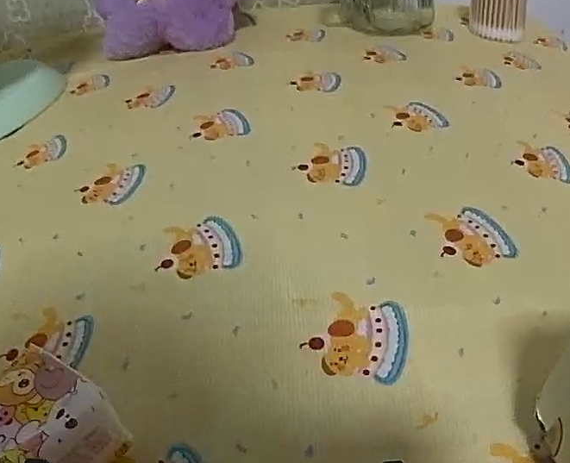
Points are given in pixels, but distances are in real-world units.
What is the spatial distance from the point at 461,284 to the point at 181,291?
10.9cm

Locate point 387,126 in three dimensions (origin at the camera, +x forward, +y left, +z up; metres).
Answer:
(0.302, -0.060, 0.062)

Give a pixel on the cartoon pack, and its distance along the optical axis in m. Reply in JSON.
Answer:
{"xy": [18, 428], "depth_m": 0.125}

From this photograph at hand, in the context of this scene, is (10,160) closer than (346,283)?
No

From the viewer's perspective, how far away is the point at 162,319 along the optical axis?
7.56 inches

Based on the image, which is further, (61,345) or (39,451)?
(61,345)

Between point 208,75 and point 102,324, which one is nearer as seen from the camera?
point 102,324

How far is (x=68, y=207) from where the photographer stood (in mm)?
260

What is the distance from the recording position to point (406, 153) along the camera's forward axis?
0.276m

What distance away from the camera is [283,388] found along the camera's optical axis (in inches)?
6.50

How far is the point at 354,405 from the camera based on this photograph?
15.8 centimetres

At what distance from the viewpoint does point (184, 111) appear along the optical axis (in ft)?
1.101

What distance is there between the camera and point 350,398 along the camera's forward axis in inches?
6.31

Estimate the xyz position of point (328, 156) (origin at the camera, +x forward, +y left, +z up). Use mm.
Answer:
(277, -23, 40)

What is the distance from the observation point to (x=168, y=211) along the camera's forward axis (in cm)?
24.7

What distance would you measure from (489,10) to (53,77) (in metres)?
0.387

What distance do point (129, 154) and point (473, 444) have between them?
23.8cm

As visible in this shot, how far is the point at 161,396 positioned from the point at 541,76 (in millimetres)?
366
